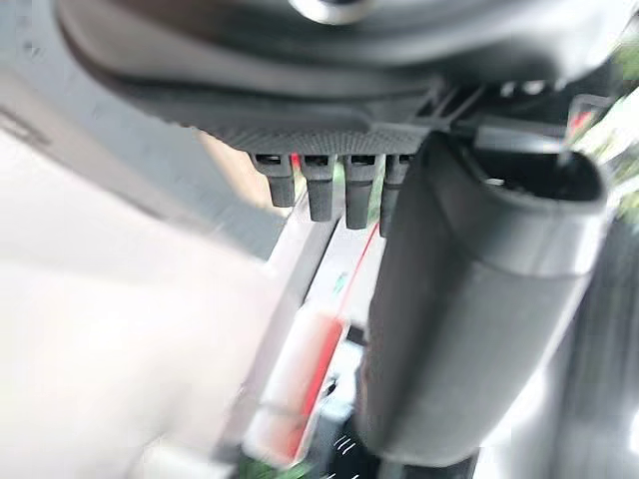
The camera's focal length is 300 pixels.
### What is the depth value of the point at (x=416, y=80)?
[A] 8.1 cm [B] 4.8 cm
B

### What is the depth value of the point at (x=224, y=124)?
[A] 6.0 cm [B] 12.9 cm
A

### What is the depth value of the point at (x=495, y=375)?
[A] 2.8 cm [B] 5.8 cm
B

